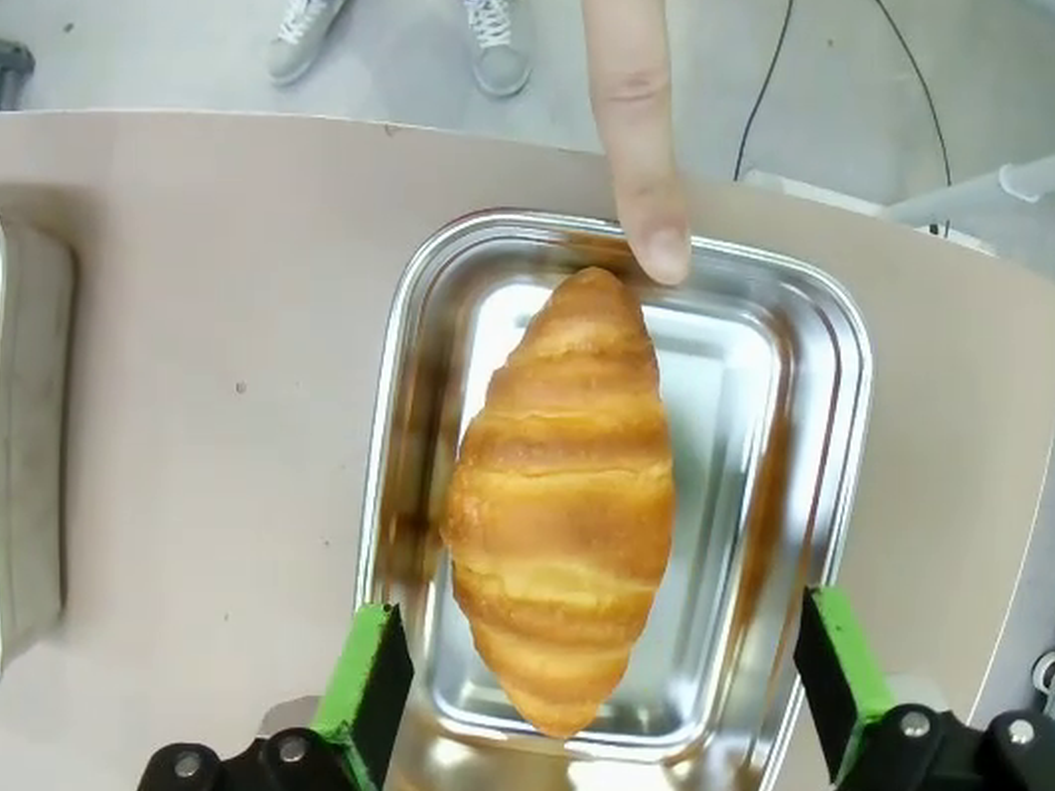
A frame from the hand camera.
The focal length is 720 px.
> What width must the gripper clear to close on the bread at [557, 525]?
Just about 6.3 cm.
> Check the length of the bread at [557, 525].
around 12.4 cm
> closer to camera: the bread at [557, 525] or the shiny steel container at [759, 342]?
It looks like the bread is nearer.
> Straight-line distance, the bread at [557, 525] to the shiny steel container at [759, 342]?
Close to 9.3 cm.
